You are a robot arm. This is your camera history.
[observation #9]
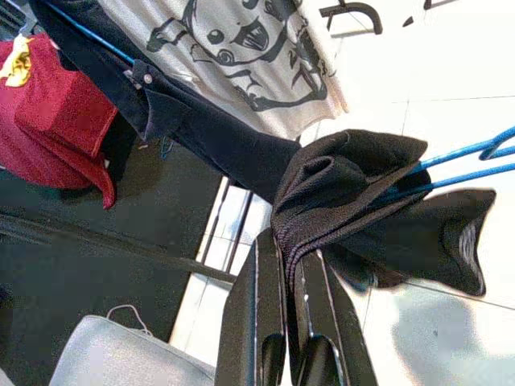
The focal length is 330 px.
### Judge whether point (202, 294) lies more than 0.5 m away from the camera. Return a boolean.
True

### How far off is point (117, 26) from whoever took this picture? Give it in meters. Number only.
0.467

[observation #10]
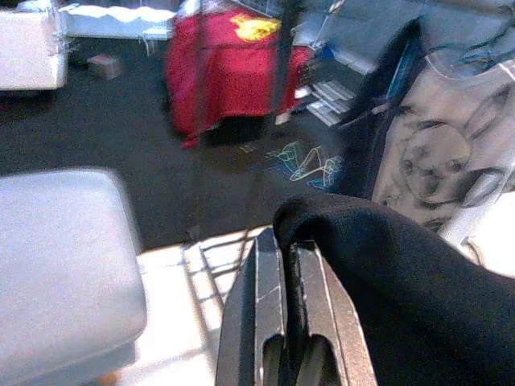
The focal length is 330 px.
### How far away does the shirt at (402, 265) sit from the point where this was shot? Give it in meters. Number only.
0.101

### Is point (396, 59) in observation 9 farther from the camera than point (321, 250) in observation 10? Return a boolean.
True

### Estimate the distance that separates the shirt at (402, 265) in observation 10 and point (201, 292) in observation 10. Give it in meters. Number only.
0.992

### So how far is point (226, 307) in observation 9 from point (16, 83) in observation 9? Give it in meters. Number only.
1.670

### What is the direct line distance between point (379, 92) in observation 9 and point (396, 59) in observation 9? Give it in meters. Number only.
0.129

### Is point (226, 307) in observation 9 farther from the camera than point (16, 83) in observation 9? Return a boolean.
False

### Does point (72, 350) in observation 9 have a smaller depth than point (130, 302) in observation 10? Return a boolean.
False

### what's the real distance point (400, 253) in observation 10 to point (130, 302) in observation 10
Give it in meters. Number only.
0.620

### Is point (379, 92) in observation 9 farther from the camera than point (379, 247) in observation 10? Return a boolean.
True

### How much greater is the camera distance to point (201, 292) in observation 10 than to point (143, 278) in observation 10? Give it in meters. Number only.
0.347

